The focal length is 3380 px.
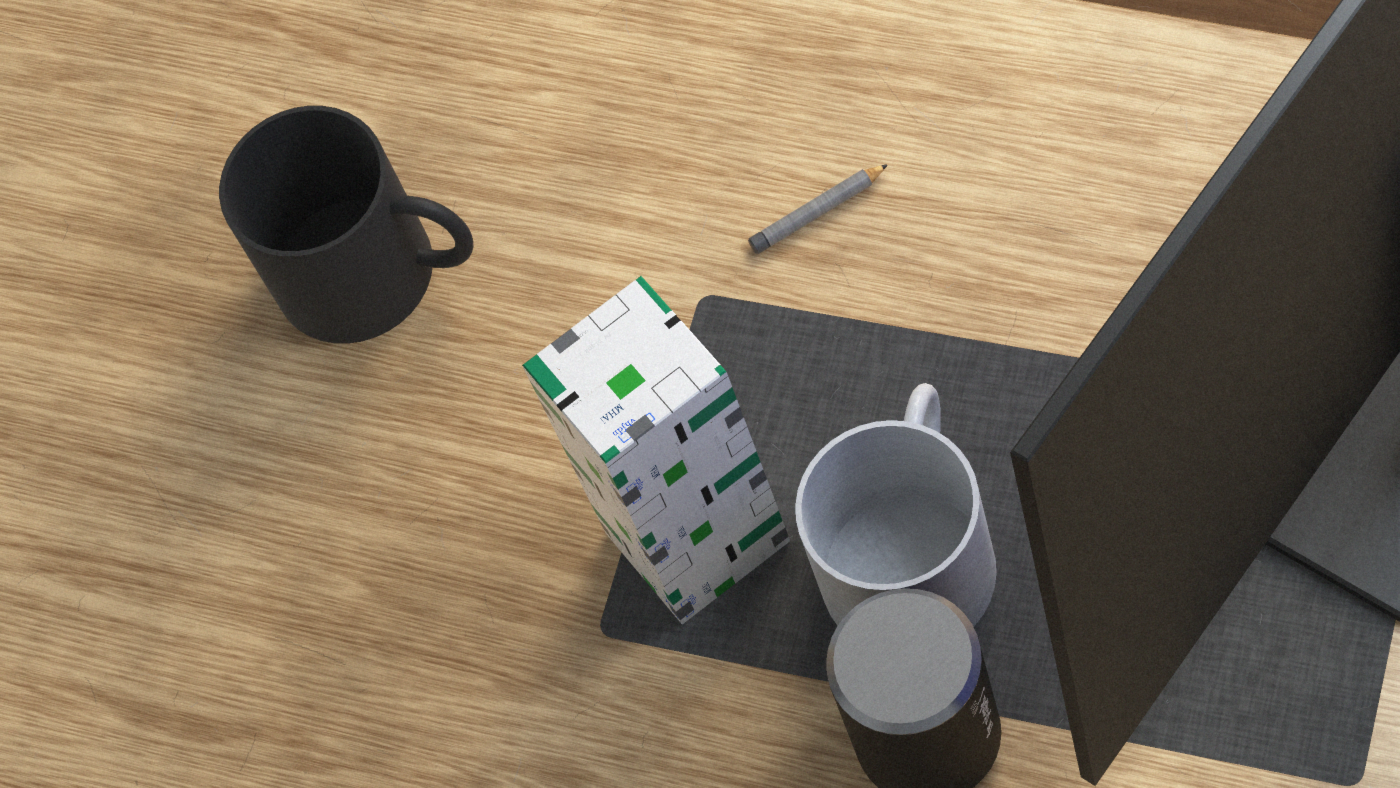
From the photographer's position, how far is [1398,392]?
1722 mm

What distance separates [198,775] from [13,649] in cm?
13.3

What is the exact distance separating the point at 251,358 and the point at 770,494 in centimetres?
33.2

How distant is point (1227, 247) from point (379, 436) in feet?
2.123

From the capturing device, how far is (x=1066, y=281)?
1.793 m

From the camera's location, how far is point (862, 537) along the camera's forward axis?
68.69 inches

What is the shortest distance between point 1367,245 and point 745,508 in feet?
1.207

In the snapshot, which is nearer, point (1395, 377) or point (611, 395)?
point (611, 395)

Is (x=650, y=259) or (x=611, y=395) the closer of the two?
(x=611, y=395)

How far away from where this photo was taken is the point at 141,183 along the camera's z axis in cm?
192.2

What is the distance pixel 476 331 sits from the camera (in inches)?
72.54

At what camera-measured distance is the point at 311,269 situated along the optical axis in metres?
1.776

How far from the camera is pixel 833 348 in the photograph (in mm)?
1800

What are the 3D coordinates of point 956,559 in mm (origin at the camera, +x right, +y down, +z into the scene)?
(125, 80, 1640)

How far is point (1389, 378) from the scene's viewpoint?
1.726 m

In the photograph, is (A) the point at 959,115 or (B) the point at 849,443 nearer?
(B) the point at 849,443

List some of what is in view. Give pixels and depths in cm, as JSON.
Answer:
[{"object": "can", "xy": [914, 691], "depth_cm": 159.0}, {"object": "box", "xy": [659, 448], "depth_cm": 158.9}]

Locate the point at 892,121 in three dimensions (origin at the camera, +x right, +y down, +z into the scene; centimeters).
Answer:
(10.6, -15.0, 185.5)
